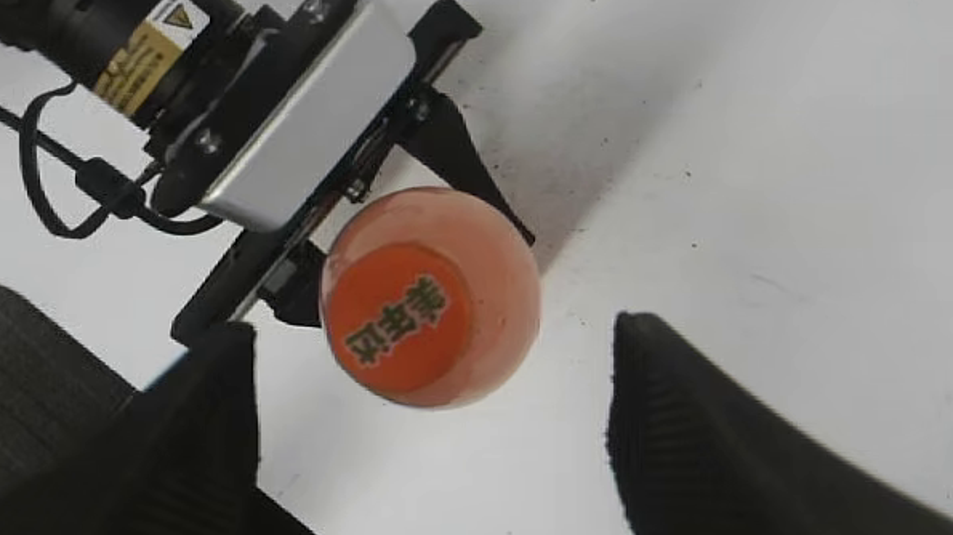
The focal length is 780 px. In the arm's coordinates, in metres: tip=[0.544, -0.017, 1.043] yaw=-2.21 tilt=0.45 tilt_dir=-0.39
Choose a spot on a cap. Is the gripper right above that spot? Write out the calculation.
Cap: at (404, 311)
Where the gripper would land: (452, 345)
Error right in the picture: about -0.009 m
Error up in the picture: about 0.007 m
Picture right, in the arm's axes = (cos(yaw), sin(yaw)) = (cos(-2.21), sin(-2.21)) = (-0.597, -0.803)
Picture up, in the arm's axes = (-sin(yaw), cos(yaw)) = (0.803, -0.597)
Move = error right * picture right + error up * picture up = -0.009 * (-0.597, -0.803) + 0.007 * (0.803, -0.597) = (0.011, 0.003) m
New position = tip + move = (0.544, -0.017) + (0.011, 0.003) = (0.555, -0.014) m
Length of the move = sqrt(0.011^2 + 0.003^2) = 0.011 m
Lined up (within 0.02 m)? 0.011 < 0.02, so yes
